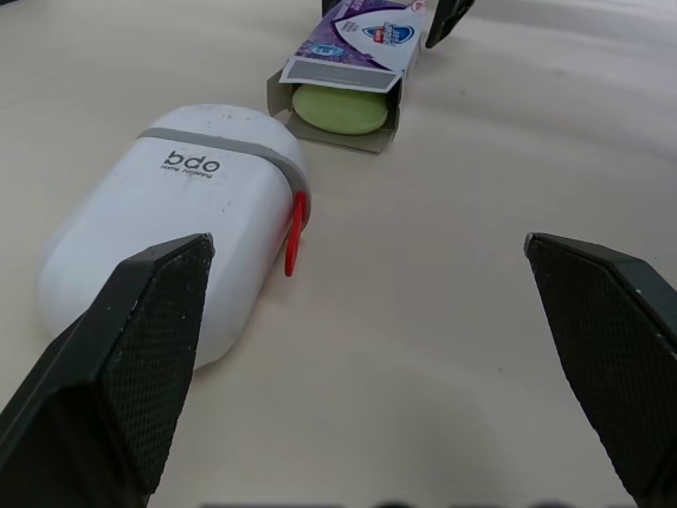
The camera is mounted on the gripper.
Query: Estimate the physical length of the slick soap bar seen at (x=340, y=111) from the picture.
Result: 5 cm
Query: The slick soap bar seen at (x=340, y=111): how wide?
Result: 2 cm
